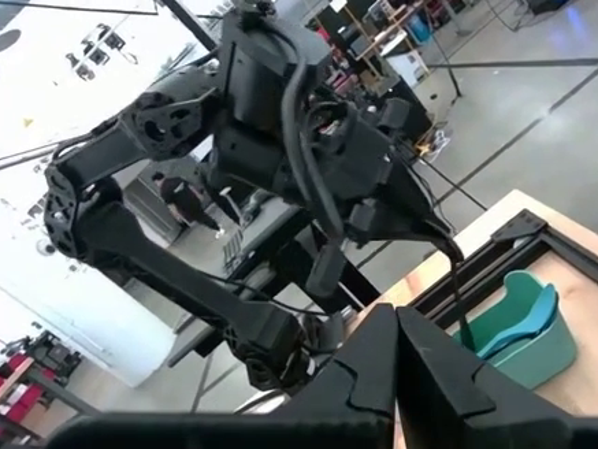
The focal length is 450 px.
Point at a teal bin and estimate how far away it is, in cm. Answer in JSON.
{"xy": [538, 356], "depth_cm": 41.0}
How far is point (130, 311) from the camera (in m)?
3.817
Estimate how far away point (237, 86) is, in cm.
32.4
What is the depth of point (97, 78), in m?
3.881
